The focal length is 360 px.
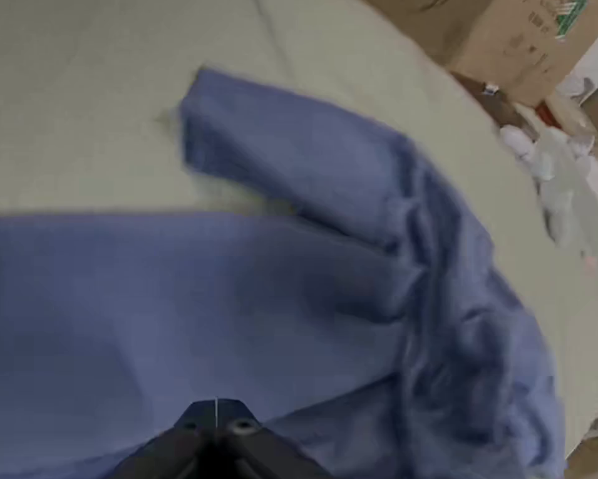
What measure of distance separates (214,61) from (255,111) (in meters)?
0.083

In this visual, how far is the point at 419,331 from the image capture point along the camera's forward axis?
23.8 cm

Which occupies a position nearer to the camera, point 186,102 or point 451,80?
point 186,102

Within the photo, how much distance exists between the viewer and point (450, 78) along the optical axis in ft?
1.973

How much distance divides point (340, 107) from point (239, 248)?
209 mm

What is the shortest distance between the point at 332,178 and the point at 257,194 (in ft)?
0.223

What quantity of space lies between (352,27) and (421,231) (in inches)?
16.10

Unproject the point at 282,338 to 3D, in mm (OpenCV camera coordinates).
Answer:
(-8, 55, 193)

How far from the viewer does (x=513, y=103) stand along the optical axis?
75.6cm

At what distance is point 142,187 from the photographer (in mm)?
205

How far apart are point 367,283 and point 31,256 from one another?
0.664ft

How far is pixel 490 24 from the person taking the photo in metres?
0.545

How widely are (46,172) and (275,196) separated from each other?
6.05 inches

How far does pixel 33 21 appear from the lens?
253 millimetres

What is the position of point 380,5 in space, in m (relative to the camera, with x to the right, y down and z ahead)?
(0.211, -0.522, 0.697)

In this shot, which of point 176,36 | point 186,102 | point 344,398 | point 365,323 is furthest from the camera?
point 176,36

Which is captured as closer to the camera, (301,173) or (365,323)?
(365,323)

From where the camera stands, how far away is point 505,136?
0.537 m

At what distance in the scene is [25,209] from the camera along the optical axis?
16.3 centimetres

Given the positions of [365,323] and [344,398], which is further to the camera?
[365,323]

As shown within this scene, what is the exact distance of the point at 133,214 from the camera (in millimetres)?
193

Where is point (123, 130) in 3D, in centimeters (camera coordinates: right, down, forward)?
(-12.0, -7.9, 22.2)

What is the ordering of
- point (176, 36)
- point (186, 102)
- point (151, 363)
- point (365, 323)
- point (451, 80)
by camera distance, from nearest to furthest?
point (151, 363), point (365, 323), point (186, 102), point (176, 36), point (451, 80)
